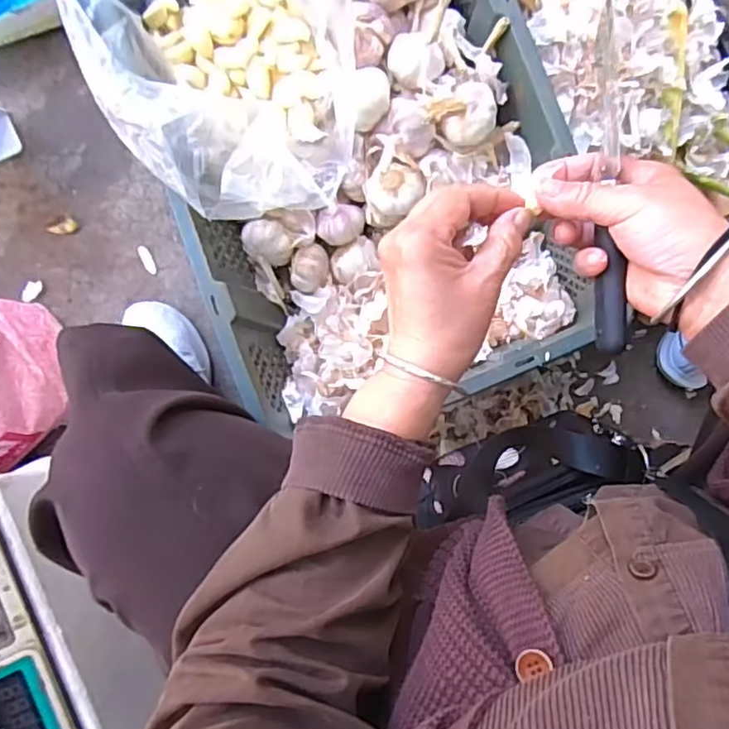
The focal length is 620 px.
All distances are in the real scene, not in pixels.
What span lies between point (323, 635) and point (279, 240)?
0.430m

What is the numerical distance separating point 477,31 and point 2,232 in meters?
0.663

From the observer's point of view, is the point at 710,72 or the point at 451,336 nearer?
the point at 451,336

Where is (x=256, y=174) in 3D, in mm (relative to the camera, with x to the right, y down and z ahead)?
(-81, -152, 532)

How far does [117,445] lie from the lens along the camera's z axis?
0.369 meters

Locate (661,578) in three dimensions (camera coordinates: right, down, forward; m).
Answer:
(0.146, 0.105, 0.280)

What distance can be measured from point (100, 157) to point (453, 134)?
520mm

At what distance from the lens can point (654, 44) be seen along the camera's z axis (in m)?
0.622

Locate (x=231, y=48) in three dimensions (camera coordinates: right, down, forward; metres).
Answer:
(-0.115, -0.288, 0.614)

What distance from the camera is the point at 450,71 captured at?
2.005ft

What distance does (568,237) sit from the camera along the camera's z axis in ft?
1.162

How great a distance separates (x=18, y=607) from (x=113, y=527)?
27.3cm

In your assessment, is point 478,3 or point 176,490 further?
point 478,3

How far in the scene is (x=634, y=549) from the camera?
29.6cm

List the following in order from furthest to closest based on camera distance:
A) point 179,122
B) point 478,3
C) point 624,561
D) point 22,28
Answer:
point 22,28 > point 478,3 > point 179,122 > point 624,561

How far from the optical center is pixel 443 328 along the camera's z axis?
1.083 ft

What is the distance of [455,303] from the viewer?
0.329 meters

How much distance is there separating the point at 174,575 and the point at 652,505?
26.9 centimetres

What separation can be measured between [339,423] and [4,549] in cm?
39.2

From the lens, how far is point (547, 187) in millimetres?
342

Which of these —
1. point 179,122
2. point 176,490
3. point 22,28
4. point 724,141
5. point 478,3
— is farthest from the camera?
point 22,28

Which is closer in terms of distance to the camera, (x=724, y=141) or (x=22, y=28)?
(x=724, y=141)

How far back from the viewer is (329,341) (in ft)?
1.975
